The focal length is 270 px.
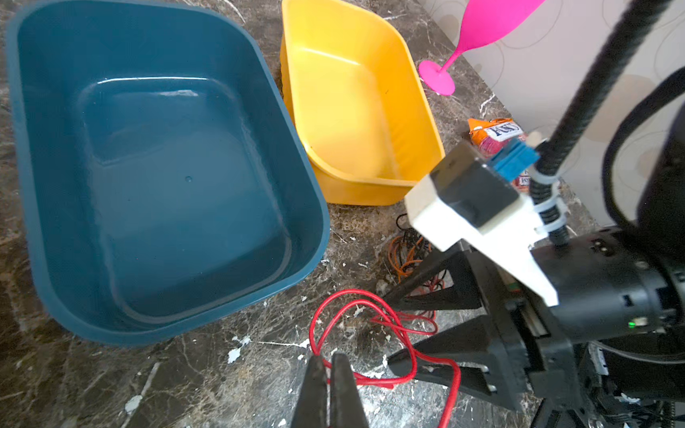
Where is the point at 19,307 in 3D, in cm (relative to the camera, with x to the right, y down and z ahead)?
(-20.4, 5.5, 15.6)

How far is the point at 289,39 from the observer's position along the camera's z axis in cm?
26.1

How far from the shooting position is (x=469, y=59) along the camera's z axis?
623 mm

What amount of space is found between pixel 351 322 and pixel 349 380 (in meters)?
0.17

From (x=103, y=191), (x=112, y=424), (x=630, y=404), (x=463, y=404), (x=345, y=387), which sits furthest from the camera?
(x=630, y=404)

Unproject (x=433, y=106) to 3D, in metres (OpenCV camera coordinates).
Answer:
(0.145, -0.161, 0.443)

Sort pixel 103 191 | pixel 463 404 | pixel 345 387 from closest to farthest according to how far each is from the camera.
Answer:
pixel 345 387
pixel 103 191
pixel 463 404

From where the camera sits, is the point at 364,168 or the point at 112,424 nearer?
the point at 112,424

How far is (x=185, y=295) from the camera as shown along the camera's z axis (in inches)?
7.58

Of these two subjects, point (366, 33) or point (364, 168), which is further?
point (366, 33)

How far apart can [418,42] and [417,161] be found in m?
0.32

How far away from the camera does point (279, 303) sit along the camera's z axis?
22.3cm

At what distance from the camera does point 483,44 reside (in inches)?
16.28

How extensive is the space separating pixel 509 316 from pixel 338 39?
1.158 ft

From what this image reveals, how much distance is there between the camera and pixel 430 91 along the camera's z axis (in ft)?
1.50

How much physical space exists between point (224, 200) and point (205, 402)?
14.4 centimetres

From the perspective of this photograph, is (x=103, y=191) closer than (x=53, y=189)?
No

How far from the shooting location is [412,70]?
13.03 inches

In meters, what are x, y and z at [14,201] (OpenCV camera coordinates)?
(-0.231, -0.009, 0.175)

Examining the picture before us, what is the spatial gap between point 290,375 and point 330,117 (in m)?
0.26

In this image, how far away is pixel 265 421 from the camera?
187 millimetres

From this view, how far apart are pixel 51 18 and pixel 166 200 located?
0.451ft

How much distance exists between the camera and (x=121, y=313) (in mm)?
167
